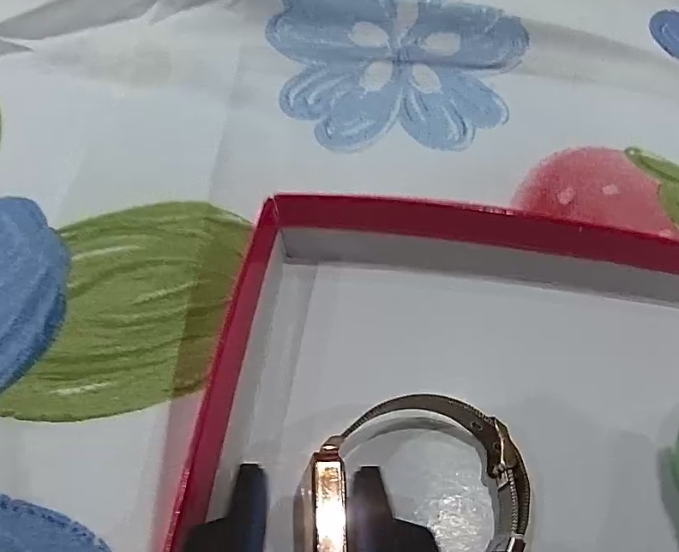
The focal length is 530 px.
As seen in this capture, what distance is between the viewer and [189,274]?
0.512 feet

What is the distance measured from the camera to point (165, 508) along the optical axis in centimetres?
11.8

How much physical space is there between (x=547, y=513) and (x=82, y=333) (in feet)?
0.458

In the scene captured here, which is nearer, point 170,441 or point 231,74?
point 170,441

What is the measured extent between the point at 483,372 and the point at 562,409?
2.7 cm

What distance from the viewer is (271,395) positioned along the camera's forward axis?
0.463ft

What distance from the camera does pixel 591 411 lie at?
142mm

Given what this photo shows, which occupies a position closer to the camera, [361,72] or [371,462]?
[371,462]

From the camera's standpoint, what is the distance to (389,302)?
161 millimetres

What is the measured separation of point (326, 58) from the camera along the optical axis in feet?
0.696

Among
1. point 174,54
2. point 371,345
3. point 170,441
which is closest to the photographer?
point 170,441

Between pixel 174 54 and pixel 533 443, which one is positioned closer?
pixel 533 443

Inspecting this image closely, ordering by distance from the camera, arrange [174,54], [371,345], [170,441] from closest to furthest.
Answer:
[170,441]
[371,345]
[174,54]

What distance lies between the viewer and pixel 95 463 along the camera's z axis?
0.391 feet

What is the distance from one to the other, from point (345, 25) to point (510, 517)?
0.649 feet

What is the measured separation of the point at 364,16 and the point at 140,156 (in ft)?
0.375

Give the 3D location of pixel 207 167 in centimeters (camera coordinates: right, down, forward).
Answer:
(-4.6, -3.9, 18.0)

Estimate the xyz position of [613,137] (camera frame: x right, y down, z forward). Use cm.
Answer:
(11.4, -6.1, 19.6)

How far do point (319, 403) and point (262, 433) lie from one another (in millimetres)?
18

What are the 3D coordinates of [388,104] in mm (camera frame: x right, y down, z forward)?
(21, -71, 209)

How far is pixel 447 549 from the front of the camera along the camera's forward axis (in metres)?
0.119

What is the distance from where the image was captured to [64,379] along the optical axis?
0.425ft

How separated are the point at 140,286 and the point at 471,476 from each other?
0.109 meters
